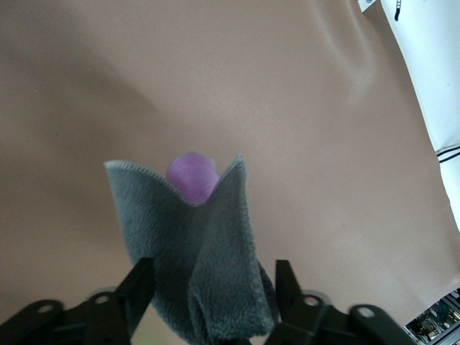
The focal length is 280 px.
### If the robot picked up the brown matte table cover seen at column 297, row 86 and set it down at the towel seen at column 214, row 297, would the object move farther from the camera or closer to the camera?
Closer.

### Should the robot move its gripper left or right to get away from the brown matte table cover seen at column 297, row 86?
Left.

### The towel seen at column 214, row 297 is fixed in place; which horizontal direction should the brown matte table cover seen at column 297, row 86 be shifted to reach it?
Left.

### Should the brown matte table cover seen at column 297, row 86 go down or up in the frame in order to reach the towel seen at column 214, row 297?
Down.

